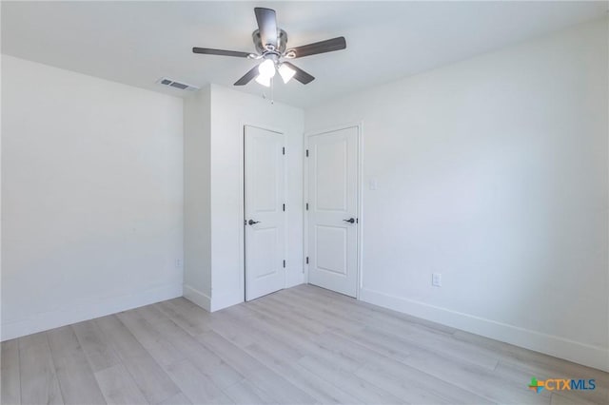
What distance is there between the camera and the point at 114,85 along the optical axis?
304cm

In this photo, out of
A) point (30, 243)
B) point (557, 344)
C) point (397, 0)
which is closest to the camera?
point (397, 0)

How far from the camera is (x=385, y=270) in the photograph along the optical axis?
3203 mm

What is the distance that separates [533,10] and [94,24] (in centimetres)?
310

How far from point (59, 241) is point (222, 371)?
82.8 inches

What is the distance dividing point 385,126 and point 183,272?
3067 millimetres

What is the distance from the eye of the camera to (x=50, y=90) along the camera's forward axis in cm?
268

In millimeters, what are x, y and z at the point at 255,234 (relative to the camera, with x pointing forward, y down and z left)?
(3512, 399, 613)

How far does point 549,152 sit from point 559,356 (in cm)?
158

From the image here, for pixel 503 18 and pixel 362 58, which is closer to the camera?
pixel 503 18

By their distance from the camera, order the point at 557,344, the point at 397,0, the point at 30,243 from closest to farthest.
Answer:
the point at 397,0 < the point at 557,344 < the point at 30,243

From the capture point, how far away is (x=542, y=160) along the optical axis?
2.24m

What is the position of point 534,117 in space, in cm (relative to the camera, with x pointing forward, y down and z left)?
(228, -69, -187)

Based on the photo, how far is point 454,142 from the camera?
269cm

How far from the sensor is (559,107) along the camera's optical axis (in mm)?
2182

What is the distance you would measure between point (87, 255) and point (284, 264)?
2219mm

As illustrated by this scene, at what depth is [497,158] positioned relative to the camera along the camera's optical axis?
8.04 ft

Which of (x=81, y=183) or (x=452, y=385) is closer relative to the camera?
(x=452, y=385)

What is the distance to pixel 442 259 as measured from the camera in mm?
2771

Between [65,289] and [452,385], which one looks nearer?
[452,385]

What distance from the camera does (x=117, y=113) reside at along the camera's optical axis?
10.1ft

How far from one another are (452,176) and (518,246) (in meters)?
0.80

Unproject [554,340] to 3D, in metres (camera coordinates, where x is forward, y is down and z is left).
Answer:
(2.19, 1.08, -1.95)
